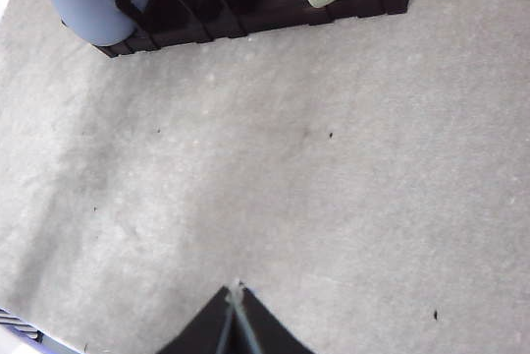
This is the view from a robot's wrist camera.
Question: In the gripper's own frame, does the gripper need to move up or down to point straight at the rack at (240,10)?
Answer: up

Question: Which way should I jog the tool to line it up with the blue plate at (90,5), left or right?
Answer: left

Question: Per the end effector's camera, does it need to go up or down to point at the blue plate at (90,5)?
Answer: up

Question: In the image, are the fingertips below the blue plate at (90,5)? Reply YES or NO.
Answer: YES

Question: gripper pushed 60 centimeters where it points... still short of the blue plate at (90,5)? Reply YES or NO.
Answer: NO

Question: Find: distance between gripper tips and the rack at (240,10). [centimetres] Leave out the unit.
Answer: 40.6

